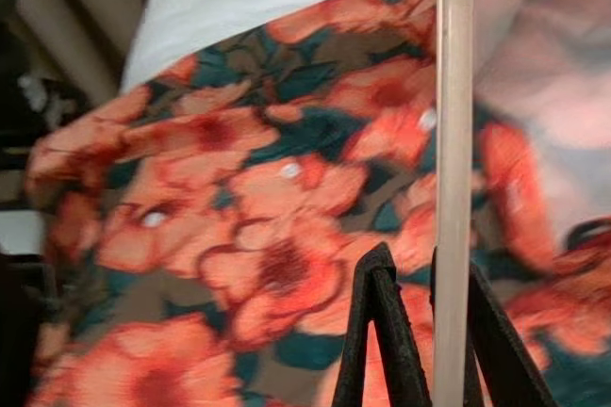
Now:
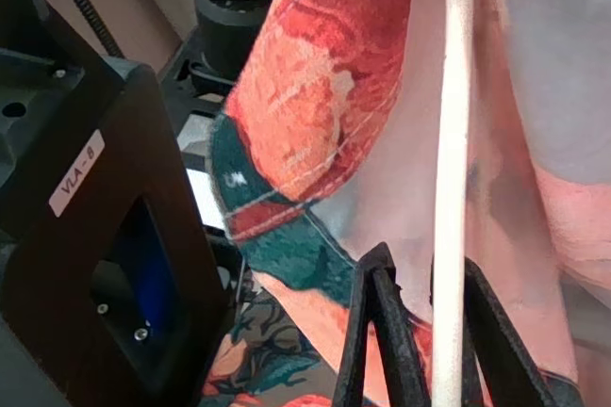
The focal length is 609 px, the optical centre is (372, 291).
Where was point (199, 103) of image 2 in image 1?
out of view
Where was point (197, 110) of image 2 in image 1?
out of view
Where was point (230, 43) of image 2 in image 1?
out of view
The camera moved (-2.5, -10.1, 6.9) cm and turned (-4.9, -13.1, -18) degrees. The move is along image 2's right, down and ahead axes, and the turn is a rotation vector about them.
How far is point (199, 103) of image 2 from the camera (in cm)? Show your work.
Same point in image 1: out of view, so can't triangulate
Depth by eye ≈ 60.3 cm
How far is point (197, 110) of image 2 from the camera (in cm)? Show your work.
Same point in image 1: out of view, so can't triangulate
Depth by eye ≈ 60.0 cm
